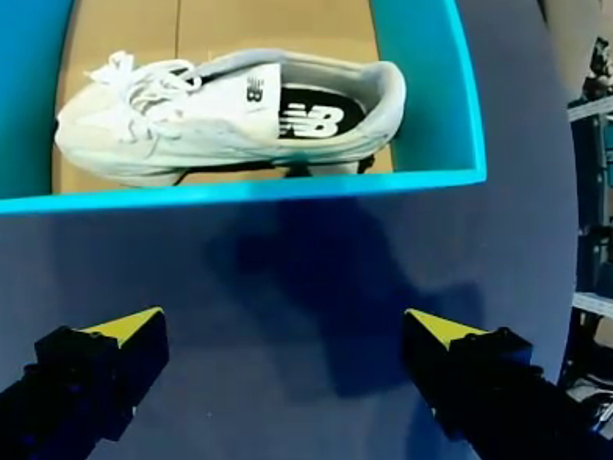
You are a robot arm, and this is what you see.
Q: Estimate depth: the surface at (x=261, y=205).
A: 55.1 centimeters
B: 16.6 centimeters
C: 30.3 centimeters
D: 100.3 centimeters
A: C
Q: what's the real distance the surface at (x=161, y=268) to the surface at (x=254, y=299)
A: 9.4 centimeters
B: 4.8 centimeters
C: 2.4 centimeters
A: A
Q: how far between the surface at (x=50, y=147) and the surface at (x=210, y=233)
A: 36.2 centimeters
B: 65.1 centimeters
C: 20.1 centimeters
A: C
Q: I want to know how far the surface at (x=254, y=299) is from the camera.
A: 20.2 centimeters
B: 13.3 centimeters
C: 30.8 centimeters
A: C
